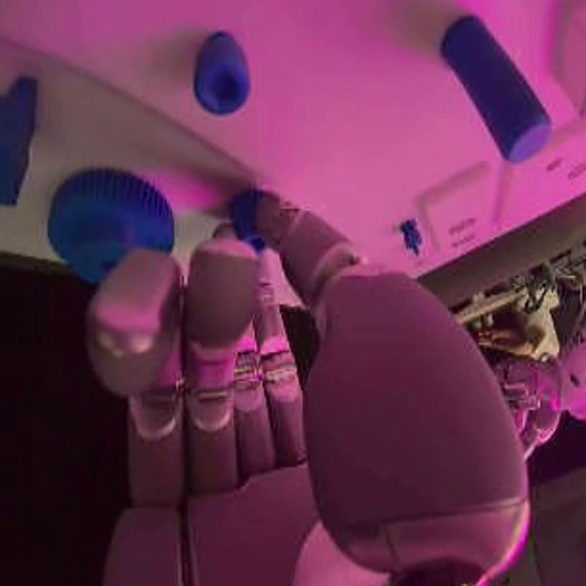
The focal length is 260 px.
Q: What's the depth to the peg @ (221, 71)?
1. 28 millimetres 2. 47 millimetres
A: 2
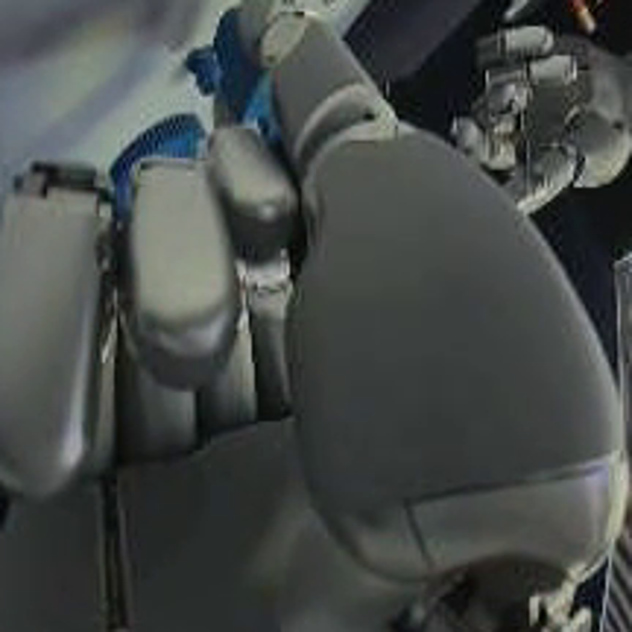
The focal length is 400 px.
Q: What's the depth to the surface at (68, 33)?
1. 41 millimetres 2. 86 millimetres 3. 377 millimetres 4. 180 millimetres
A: 2
